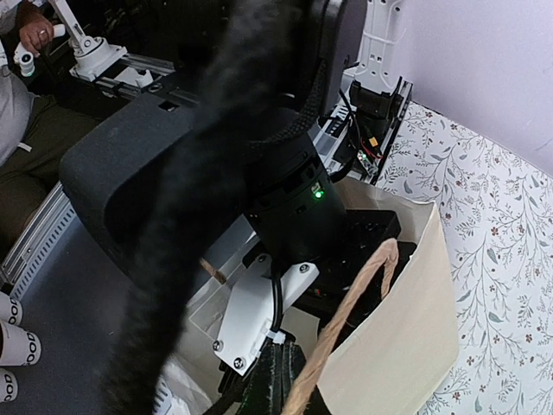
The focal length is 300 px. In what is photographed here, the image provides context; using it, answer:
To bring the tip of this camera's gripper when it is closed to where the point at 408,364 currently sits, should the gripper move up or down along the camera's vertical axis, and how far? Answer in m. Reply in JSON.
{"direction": "down", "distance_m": 0.074}

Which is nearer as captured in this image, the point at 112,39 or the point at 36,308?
the point at 36,308

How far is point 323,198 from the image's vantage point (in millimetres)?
158

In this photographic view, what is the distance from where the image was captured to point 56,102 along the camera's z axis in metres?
0.711

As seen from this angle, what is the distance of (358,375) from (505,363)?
1.315 feet

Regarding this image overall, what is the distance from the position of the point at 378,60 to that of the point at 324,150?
0.668 feet

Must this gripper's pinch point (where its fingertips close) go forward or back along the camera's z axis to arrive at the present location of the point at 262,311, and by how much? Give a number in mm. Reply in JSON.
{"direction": "forward", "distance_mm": 60}

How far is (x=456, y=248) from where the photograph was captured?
43.1 centimetres

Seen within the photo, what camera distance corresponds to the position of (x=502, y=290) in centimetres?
38.8

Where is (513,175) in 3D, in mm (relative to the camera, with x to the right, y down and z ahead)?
(511, -64, 494)

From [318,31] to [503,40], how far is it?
2.001 ft

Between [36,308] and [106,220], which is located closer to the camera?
[106,220]

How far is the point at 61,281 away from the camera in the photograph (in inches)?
16.84

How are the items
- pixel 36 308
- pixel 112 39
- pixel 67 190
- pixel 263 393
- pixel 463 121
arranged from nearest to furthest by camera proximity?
1. pixel 263 393
2. pixel 67 190
3. pixel 36 308
4. pixel 463 121
5. pixel 112 39

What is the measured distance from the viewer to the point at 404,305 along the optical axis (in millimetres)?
161

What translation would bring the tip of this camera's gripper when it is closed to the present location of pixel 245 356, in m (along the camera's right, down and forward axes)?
(-0.019, 0.029, 0.051)

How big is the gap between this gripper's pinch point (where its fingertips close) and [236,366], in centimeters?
6.6

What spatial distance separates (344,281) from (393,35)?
13.82 inches

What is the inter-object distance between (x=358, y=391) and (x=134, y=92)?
0.734m

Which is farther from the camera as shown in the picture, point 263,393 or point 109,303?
point 109,303

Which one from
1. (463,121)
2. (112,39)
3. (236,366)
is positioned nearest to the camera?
(236,366)

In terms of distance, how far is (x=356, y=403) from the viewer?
15.7cm

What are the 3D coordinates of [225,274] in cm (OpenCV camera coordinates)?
(-4.5, 5.9, 24.6)

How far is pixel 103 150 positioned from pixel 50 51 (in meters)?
3.092

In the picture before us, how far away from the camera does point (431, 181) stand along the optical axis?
49.5 cm

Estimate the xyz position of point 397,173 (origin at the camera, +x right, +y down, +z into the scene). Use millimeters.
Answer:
(217, -58, 506)

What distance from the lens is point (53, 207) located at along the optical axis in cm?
50.4
